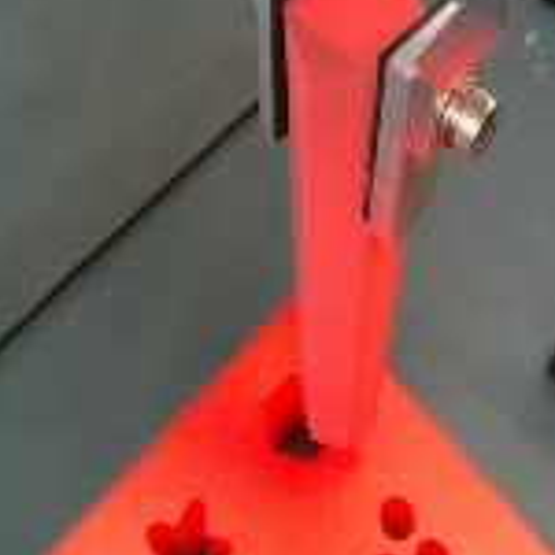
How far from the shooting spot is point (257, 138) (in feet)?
1.41

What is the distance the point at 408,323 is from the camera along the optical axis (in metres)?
0.35

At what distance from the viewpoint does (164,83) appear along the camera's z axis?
0.41 m

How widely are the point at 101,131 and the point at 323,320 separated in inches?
10.11

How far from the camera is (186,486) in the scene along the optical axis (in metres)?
0.27

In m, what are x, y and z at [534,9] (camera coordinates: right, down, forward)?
(0.217, -0.170, 0.474)

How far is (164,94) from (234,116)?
55 mm

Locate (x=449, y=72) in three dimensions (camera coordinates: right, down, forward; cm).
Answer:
(3.3, -2.9, 10.8)

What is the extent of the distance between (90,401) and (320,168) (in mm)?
251

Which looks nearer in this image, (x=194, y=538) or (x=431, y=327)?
(x=194, y=538)

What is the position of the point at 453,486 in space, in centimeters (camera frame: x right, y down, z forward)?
(7.9, 7.0, 25.7)

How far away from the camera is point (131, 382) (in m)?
0.35

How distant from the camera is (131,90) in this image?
0.39 meters

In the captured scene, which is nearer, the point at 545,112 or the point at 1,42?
the point at 1,42

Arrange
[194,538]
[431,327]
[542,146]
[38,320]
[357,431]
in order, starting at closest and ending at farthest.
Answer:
1. [357,431]
2. [194,538]
3. [431,327]
4. [38,320]
5. [542,146]

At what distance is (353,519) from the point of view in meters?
0.25

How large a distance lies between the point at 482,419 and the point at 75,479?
0.23m

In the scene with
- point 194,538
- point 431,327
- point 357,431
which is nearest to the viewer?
point 357,431

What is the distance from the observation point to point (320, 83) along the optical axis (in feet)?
0.40

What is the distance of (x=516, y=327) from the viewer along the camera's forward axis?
1.132 ft

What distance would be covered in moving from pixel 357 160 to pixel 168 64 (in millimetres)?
304

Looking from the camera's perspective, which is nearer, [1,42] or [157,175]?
[1,42]

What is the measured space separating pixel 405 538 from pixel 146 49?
0.29 metres
